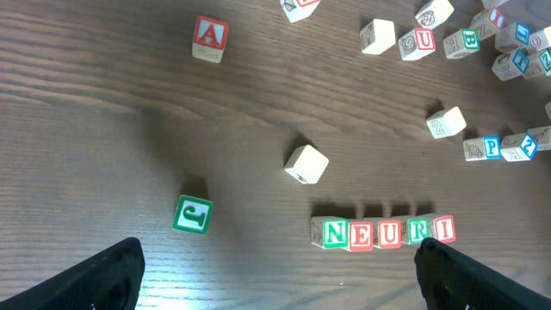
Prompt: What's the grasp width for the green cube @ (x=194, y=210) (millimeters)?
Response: 29 mm

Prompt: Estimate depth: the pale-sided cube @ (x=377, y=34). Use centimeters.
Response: 33.3 cm

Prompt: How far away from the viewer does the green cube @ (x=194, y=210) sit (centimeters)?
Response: 24.8 cm

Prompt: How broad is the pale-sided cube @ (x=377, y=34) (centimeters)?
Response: 4.2 cm

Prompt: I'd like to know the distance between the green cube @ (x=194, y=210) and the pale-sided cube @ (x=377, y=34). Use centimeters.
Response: 28.7 cm

